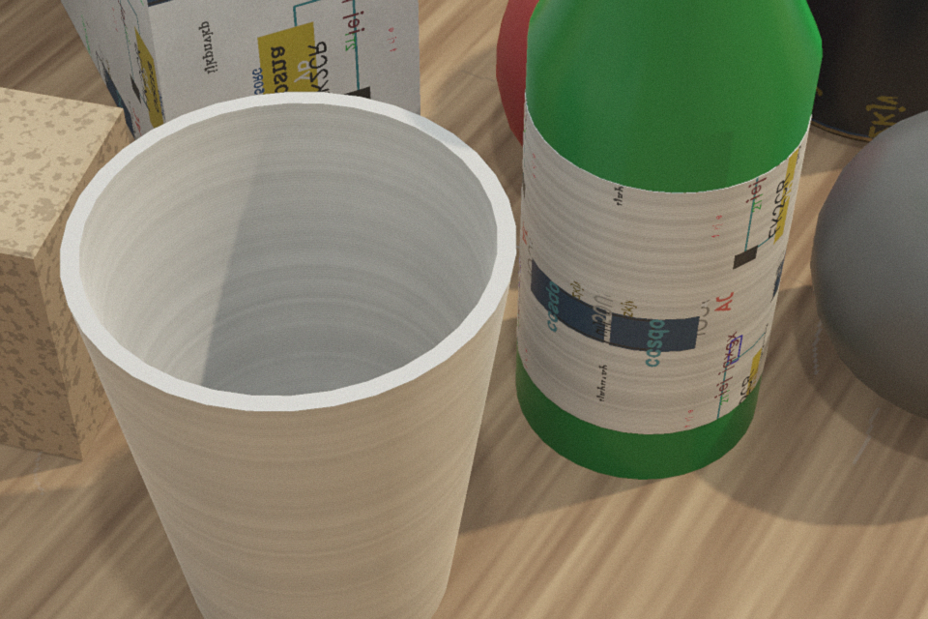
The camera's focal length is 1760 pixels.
Query: From this vantage point, how far off is the surface at column 648, row 265?
Result: Roughly 322 millimeters.
Query: From this vantage point, how far off is the cup located at column 295, row 304?
Result: Roughly 339 millimeters.
Query: From this vantage point, how far off is the surface at column 462, row 298?
Result: Roughly 315 millimeters.
